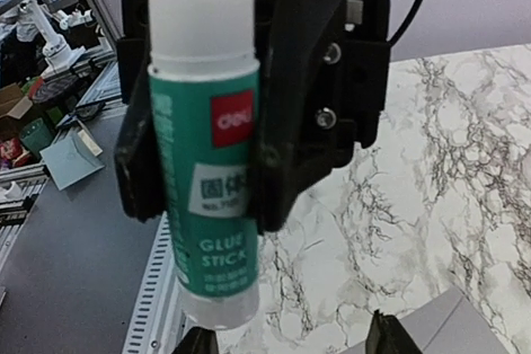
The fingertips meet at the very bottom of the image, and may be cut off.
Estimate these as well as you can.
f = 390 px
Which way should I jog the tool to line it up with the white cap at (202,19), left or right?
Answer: I'd say left.
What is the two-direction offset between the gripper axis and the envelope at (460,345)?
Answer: Shift 19.2 cm to the right and 25.3 cm down.
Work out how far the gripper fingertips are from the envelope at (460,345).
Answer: Distance is 35.4 cm.
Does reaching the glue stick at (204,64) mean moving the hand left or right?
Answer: left
